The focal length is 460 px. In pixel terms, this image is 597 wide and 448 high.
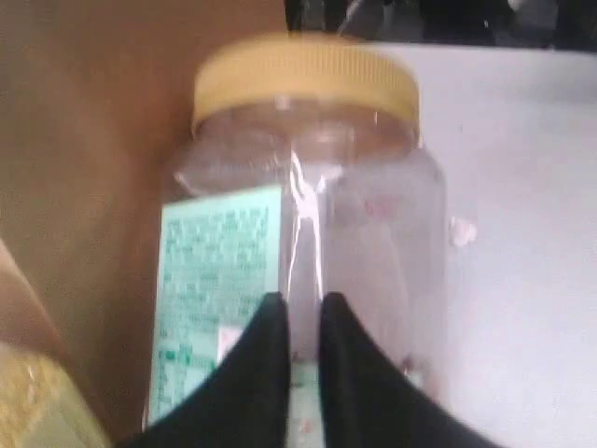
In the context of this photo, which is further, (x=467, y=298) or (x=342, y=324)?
(x=467, y=298)

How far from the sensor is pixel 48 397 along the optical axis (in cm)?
12.5

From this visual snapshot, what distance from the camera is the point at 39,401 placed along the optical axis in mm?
124

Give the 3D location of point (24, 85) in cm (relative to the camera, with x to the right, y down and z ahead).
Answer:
(-7.6, -3.3, 13.0)

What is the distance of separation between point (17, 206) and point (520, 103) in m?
0.475

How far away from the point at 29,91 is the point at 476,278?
314mm

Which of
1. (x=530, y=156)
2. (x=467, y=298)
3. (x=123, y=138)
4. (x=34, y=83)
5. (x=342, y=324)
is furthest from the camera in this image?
(x=530, y=156)

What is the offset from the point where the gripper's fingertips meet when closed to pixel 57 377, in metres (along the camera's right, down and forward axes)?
(-0.069, 0.017, 0.010)

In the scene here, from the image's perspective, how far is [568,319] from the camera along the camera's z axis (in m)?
0.310

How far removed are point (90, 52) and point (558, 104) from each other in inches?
18.57

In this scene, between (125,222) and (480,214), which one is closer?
(125,222)

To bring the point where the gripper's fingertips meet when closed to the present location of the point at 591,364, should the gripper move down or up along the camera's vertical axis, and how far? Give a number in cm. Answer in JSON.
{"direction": "down", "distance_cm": 6.6}

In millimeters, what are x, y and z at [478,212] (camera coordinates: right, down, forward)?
(153, 8, 389)

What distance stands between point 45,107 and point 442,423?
132 mm

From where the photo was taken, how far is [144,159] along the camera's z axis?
174 millimetres

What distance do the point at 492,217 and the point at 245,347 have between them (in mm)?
342

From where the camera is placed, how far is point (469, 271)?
1.156 ft

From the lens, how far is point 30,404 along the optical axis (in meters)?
0.123

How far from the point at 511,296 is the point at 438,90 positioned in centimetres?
24.9

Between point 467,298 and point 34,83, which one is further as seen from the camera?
point 467,298

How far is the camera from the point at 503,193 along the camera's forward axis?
400 millimetres

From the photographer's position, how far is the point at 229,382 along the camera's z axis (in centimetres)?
7.6

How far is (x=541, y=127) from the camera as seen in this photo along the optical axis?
1.486 ft

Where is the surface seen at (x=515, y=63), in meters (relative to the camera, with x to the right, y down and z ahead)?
(0.248, -0.158, 0.526)

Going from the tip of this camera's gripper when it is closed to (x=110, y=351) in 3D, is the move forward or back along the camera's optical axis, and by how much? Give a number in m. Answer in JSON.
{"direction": "forward", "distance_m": 0.048}

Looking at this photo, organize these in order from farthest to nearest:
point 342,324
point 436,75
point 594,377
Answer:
1. point 436,75
2. point 594,377
3. point 342,324

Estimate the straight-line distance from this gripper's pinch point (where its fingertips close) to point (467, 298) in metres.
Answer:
0.251
